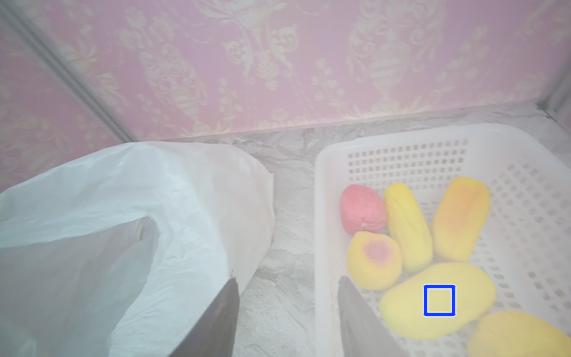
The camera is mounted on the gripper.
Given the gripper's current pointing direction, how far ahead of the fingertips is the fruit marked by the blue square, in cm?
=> The forward offset of the fruit marked by the blue square from the gripper's fingertips along the approach axis is 6.4 centimeters.
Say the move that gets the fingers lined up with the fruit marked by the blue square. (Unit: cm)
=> The sideways and vertical offset from the gripper's axis to the fruit marked by the blue square is 15.5 centimeters to the right and 11.0 centimeters down.
